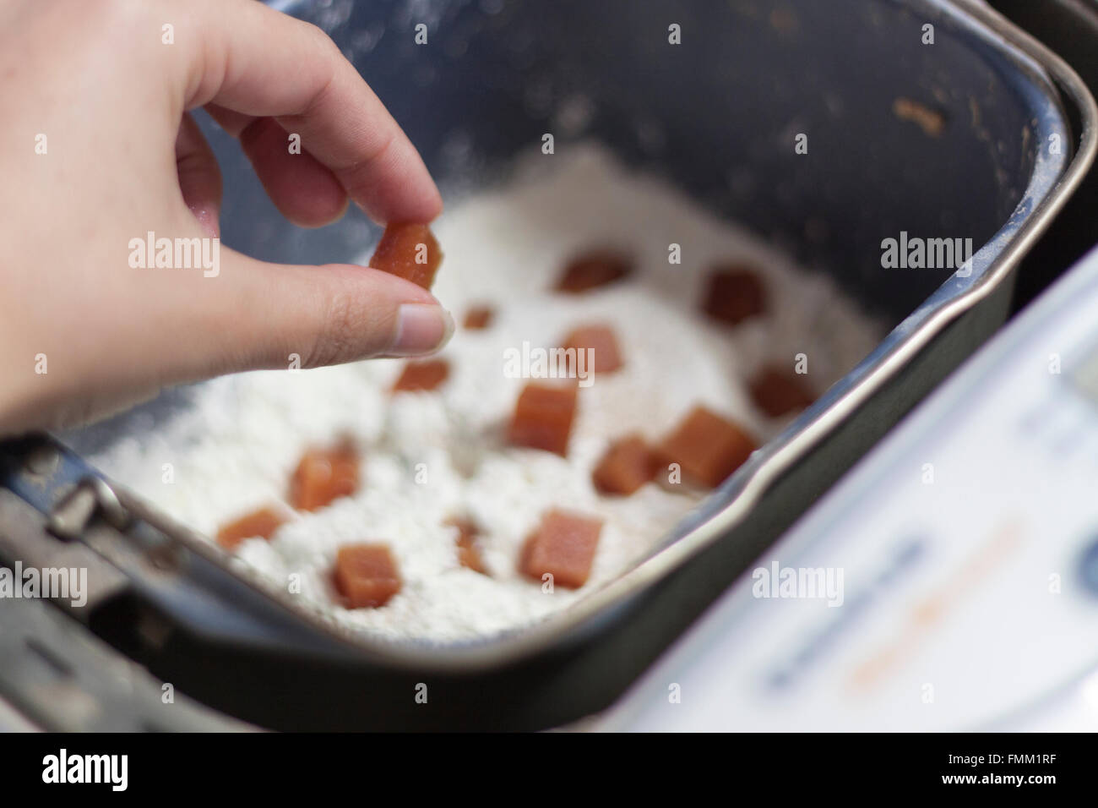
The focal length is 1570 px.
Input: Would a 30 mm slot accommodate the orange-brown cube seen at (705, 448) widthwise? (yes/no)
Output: Yes
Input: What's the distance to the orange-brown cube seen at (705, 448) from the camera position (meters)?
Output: 0.364
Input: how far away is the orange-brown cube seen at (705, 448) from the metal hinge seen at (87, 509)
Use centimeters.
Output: 15.2
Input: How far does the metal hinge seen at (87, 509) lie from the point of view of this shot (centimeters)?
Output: 26.5
